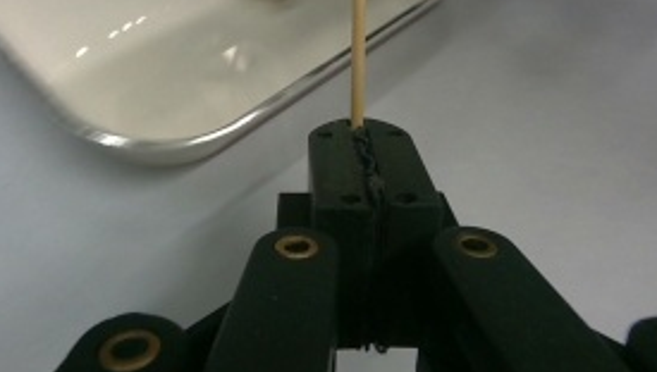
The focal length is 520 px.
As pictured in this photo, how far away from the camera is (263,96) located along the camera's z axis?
14.9cm

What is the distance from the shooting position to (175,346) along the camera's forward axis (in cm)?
5.8

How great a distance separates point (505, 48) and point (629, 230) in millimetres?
73

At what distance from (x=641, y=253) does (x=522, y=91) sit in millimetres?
61

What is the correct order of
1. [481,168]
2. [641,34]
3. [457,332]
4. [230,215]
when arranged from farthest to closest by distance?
[641,34] > [481,168] > [230,215] > [457,332]

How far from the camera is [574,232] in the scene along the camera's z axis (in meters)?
0.149

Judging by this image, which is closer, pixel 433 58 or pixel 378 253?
pixel 378 253

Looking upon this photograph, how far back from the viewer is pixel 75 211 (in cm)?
12.2

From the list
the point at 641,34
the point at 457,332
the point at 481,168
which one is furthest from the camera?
the point at 641,34

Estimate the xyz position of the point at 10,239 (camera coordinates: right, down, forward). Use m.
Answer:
(-0.072, 0.012, 0.115)

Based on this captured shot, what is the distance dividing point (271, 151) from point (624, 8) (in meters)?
0.167

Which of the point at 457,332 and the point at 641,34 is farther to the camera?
the point at 641,34

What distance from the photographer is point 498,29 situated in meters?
0.188

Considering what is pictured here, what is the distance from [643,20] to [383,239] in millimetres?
194

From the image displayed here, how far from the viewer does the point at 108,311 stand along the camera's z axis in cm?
11.3

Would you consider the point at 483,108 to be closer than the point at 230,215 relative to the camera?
No

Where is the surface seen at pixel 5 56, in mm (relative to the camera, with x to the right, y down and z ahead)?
(-79, -32, 121)

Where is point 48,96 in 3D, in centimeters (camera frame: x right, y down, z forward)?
(-6.6, -2.1, 11.8)

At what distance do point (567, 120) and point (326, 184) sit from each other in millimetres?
120

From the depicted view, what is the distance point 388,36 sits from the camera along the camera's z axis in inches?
6.74

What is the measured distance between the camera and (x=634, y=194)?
160mm

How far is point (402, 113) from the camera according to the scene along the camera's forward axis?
0.518 ft

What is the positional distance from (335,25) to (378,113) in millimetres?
37
